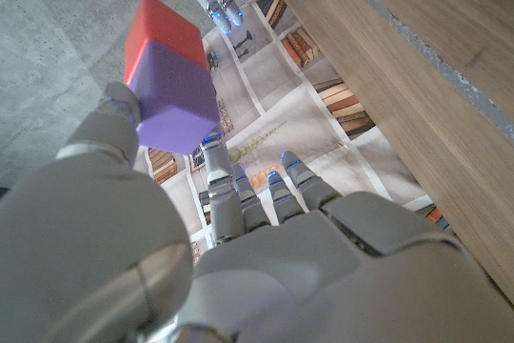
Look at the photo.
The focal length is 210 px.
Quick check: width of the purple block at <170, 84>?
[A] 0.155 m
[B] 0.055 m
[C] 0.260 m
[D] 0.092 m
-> B
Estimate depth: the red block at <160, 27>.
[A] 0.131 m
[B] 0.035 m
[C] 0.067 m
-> A
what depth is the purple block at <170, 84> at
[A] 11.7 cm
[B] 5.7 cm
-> A
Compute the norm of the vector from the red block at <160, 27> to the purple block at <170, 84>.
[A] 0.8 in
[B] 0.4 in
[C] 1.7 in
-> C
